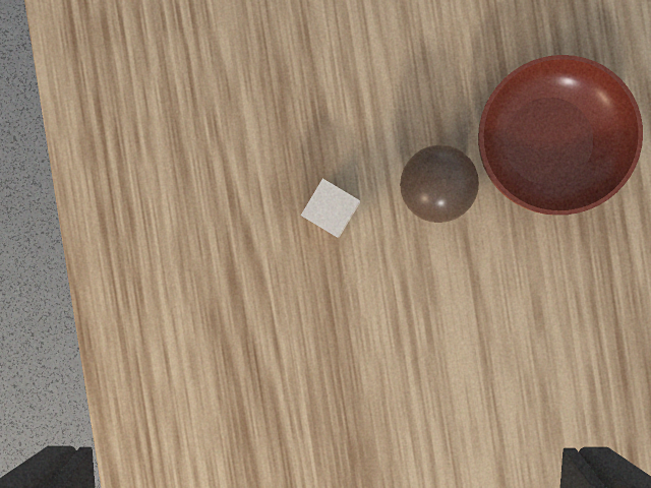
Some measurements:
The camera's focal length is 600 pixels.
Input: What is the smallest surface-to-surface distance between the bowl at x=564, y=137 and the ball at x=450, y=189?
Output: 0.6 centimetres
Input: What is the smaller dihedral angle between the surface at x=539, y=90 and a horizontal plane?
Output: 29 degrees
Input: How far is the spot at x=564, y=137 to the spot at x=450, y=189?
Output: 11.3 centimetres
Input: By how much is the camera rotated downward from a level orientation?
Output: 86 degrees
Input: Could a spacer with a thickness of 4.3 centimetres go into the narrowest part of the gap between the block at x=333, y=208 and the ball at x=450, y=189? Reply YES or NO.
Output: NO
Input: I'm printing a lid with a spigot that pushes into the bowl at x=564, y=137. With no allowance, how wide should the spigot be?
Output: 10.8 centimetres
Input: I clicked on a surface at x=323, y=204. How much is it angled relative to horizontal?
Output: 0 degrees
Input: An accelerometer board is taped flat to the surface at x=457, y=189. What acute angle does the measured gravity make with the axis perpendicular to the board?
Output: 24 degrees
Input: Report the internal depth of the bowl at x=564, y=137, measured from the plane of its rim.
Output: 2.8 centimetres
